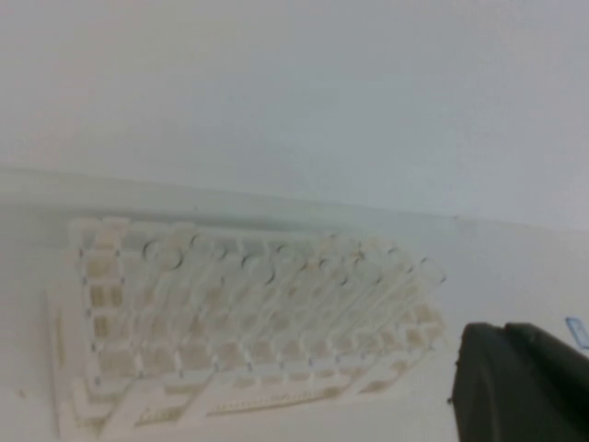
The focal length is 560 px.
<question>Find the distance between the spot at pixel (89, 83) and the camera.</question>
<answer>35 centimetres</answer>
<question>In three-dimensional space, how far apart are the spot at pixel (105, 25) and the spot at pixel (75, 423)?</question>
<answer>21 centimetres</answer>
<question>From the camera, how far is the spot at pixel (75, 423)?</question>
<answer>28 centimetres</answer>
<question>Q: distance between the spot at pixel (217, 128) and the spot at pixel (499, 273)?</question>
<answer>30 centimetres</answer>
